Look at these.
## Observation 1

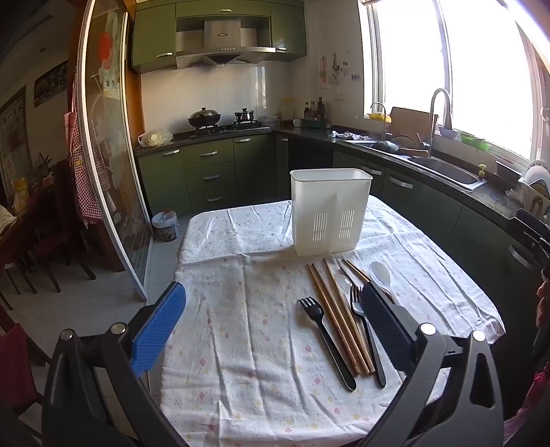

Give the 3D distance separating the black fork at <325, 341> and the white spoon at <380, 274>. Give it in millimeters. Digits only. 170
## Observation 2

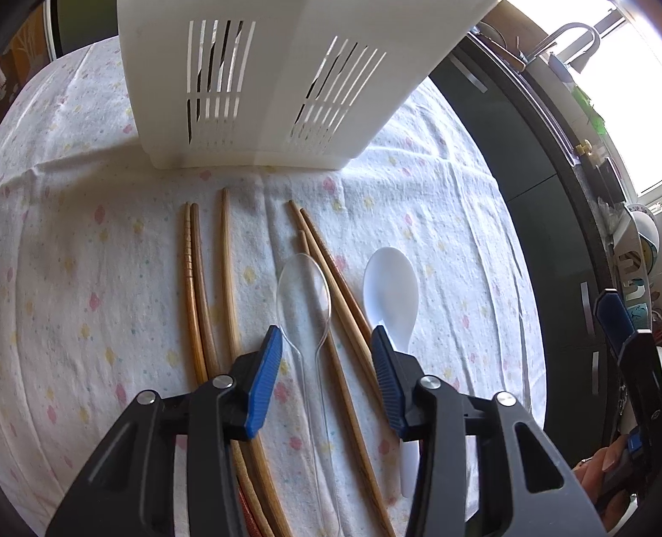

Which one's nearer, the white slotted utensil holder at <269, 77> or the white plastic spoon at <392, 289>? white slotted utensil holder
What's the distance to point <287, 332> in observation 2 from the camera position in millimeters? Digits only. 130
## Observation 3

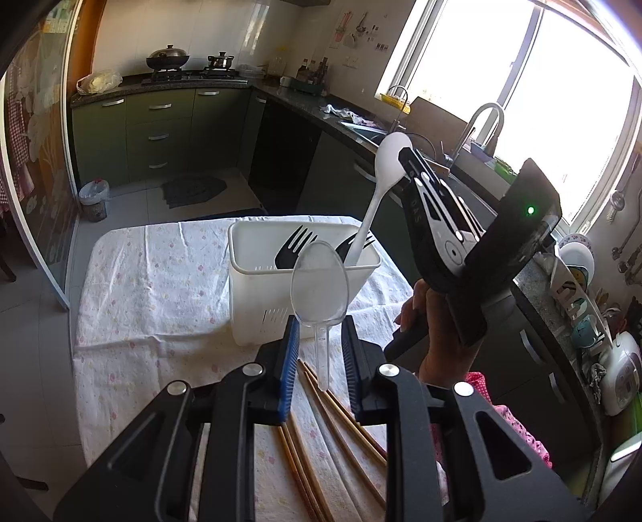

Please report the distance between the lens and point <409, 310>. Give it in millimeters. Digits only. 203
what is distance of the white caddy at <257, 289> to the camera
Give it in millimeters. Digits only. 206
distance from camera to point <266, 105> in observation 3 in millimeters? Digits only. 1249
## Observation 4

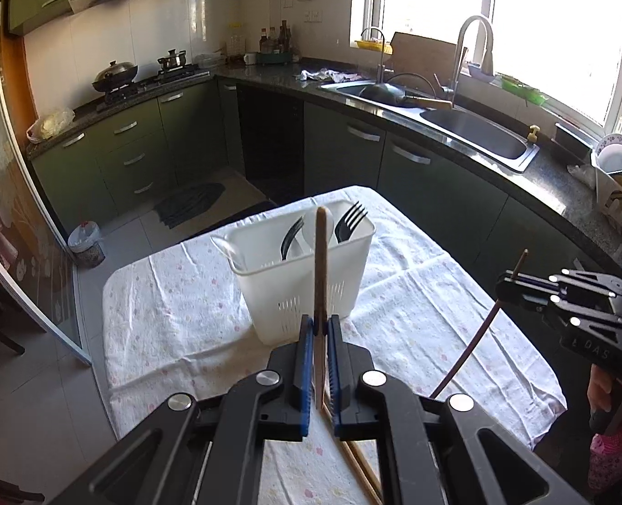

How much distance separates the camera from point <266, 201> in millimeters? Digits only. 1732
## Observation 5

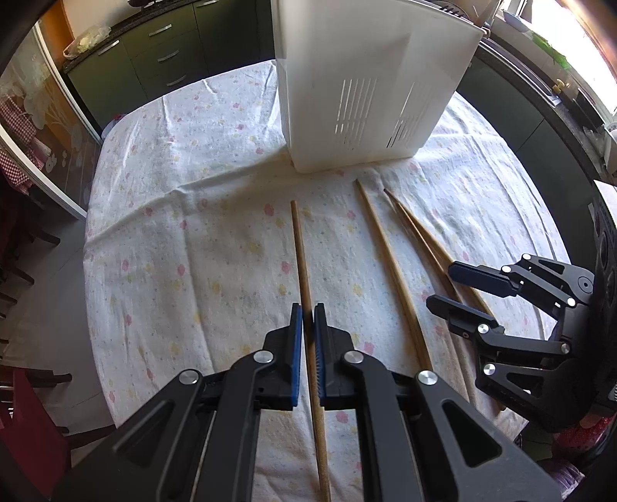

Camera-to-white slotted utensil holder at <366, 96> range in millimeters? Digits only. 130
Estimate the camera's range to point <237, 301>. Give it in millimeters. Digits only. 164
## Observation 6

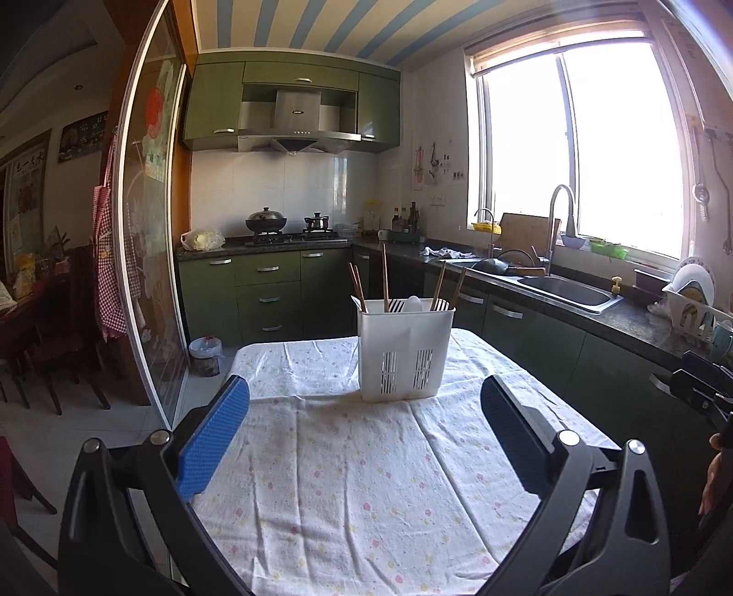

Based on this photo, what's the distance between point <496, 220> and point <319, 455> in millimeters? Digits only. 1747
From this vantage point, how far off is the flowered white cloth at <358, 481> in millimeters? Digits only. 287
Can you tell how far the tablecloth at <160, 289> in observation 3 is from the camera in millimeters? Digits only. 309
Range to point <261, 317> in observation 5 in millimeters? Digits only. 161
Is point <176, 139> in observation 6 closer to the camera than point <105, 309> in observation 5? No
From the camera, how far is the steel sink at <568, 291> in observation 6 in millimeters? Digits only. 984
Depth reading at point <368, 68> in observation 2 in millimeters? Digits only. 86
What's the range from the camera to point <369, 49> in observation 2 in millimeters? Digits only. 76
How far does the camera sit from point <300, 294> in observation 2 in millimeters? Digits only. 138
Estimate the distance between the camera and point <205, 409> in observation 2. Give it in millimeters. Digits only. 62
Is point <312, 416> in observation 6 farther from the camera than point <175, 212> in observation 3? No
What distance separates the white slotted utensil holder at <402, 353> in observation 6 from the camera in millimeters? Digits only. 414
